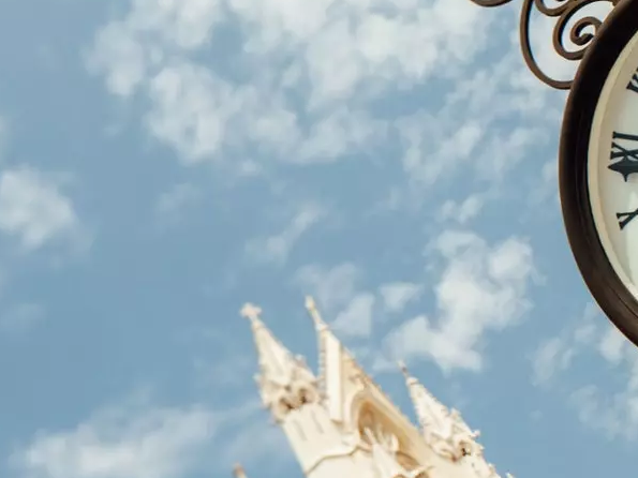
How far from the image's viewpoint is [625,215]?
10.9 feet

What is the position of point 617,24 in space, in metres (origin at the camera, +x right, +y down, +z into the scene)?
(0.84, -0.61, 3.32)

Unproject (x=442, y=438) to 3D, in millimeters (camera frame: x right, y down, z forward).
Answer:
(3348, 5577, 31663)

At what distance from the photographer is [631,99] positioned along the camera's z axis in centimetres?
337

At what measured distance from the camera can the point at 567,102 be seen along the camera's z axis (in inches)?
134

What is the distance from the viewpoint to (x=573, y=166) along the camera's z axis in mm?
3389

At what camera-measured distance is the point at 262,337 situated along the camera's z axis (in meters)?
26.6

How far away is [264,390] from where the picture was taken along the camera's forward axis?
2570 cm

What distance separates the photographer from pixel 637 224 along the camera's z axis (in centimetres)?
329

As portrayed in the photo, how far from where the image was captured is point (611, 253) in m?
3.30

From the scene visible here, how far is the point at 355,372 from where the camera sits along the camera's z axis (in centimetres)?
2941
